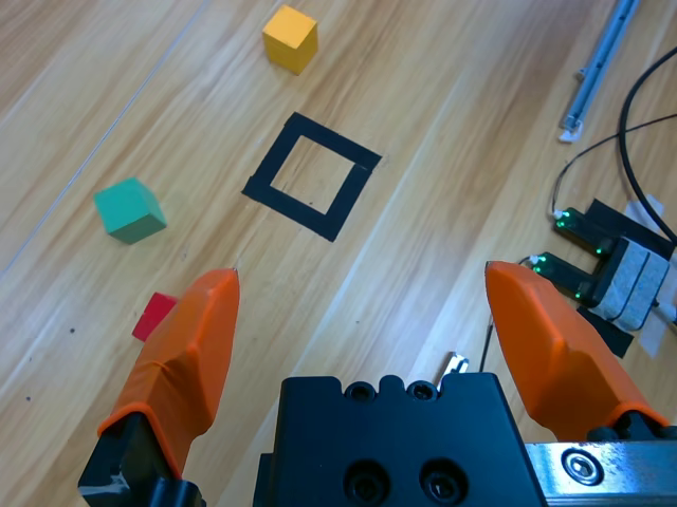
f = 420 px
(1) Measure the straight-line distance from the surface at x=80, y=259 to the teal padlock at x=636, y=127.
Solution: Not in view.
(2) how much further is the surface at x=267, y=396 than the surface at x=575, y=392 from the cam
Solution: ~27.3 cm.
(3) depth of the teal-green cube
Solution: ~36.1 cm.
